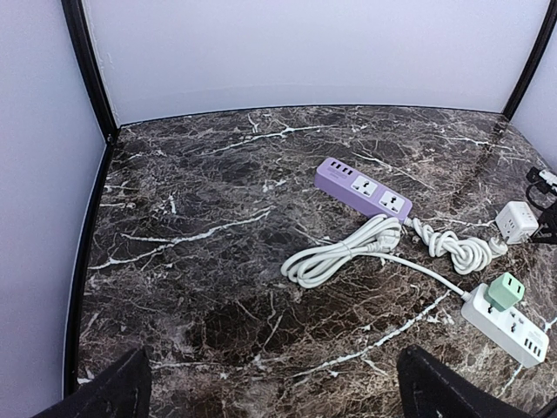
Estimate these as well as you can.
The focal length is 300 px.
Would you be wrong to say the green plug is in neither the centre nor the left of the picture?
[a] yes
[b] no
[b]
Where would you grab the white power strip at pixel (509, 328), its left or right side, to pull it in toward the middle of the image?
[a] right
[b] left
[b]
